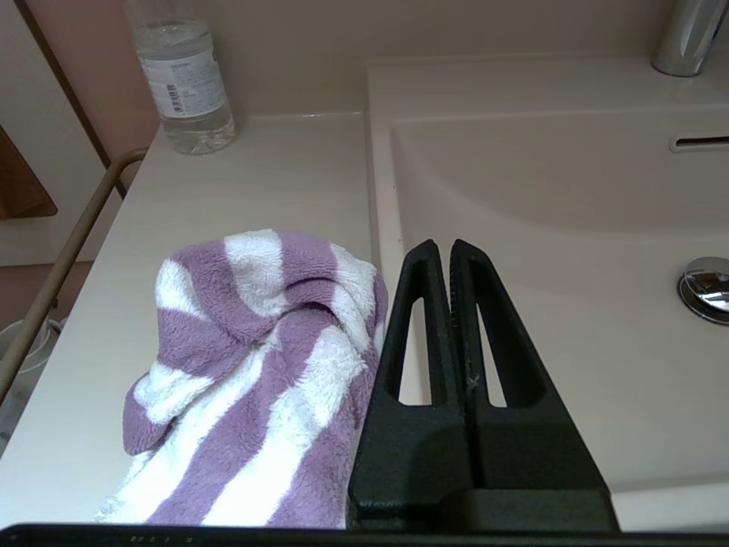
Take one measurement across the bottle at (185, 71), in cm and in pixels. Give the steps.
Physical size ≈ 6.0 cm
Edge pixels: (148, 82), (217, 62)
Size in pixels = √((217 − 148)² + (82 − 62)²) = 72 px
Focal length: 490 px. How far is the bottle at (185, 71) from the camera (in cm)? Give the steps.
Distance = focal length × physical size / size in pixels = 490 × 6.0 / 72 = 40.8 cm
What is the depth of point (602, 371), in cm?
35.5
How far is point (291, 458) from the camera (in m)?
0.20
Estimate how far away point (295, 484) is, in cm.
19.9
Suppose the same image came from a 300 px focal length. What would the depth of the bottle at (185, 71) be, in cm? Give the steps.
Distance = focal length × physical size / size in pixels = 300 × 6.0 / 72 = 25.0 cm
